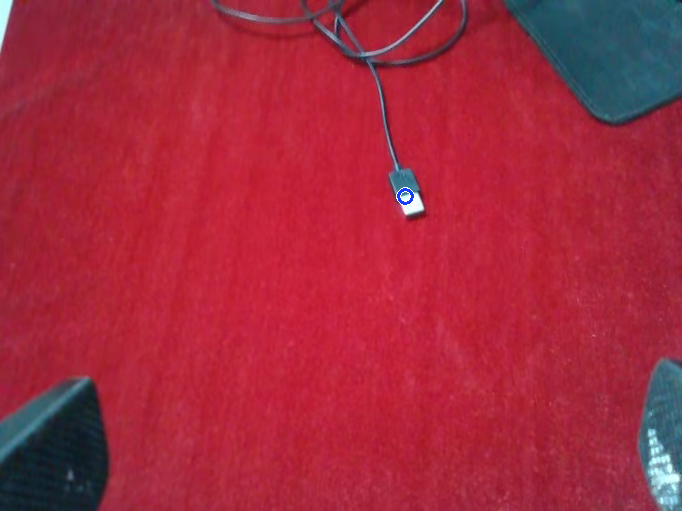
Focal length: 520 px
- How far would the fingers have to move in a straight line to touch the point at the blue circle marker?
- I estimate 10.2 in.
